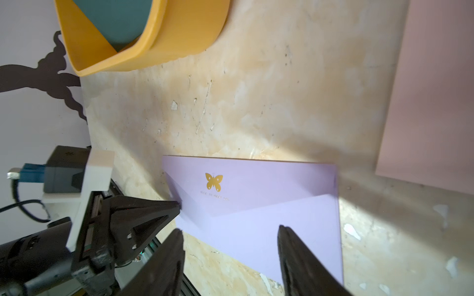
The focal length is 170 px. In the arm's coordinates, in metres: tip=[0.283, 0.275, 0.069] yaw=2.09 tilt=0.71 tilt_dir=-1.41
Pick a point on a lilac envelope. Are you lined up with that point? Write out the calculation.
Lilac envelope: pixel (256, 205)
Going straight down, the gripper lands at: (275, 194)
Offset right in the picture ≈ -0.018 m
Offset up in the picture ≈ -0.017 m
Picture right, in the arm's axes = (cos(yaw), sin(yaw)) = (cos(2.09), sin(2.09)) = (-0.496, 0.868)
Picture up, in the arm's axes = (-sin(yaw), cos(yaw)) = (-0.868, -0.496)
Move = offset right × picture right + offset up × picture up = -0.018 × (-0.496, 0.868) + (-0.017) × (-0.868, -0.496) = (0.024, -0.007) m
Goal = tip + move = (0.283, 0.275) + (0.024, -0.007) = (0.307, 0.268) m
Distance to move = √(0.024² + (-0.007)²) = 0.025 m
Lined up (within 0.02 m)? 0.025 ≥ 0.02, so no
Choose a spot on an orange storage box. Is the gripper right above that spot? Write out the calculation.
Orange storage box: pixel (179, 33)
Going straight down, the gripper lands at: (275, 194)
Offset right in the picture ≈ -0.055 m
Offset up in the picture ≈ 0.111 m
Picture right, in the arm's axes = (cos(yaw), sin(yaw)) = (cos(2.09), sin(2.09)) = (-0.496, 0.868)
Picture up, in the arm's axes = (-sin(yaw), cos(yaw)) = (-0.868, -0.496)
Move = offset right × picture right + offset up × picture up = -0.055 × (-0.496, 0.868) + 0.111 × (-0.868, -0.496) = (-0.069, -0.103) m
Goal = tip + move = (0.283, 0.275) + (-0.069, -0.103) = (0.214, 0.172) m
Distance to move = √((-0.069)² + (-0.103)²) = 0.124 m
Lined up (within 0.02 m)? 0.124 ≥ 0.02, so no
